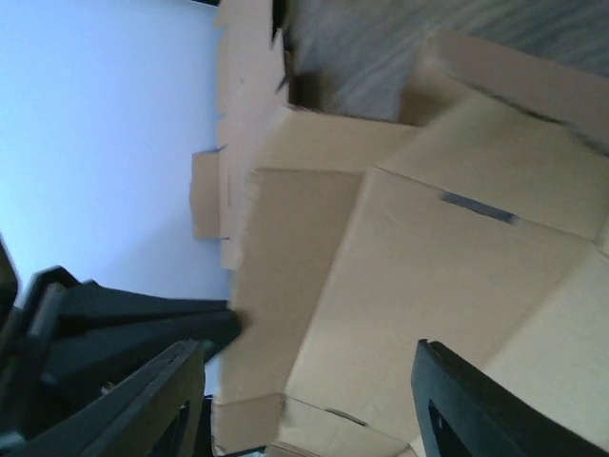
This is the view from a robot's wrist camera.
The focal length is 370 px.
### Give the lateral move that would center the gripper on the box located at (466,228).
6.4 centimetres right

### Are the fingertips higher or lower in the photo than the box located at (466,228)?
Lower

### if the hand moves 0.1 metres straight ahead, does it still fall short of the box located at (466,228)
No

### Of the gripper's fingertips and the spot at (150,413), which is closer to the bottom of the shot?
The spot at (150,413)

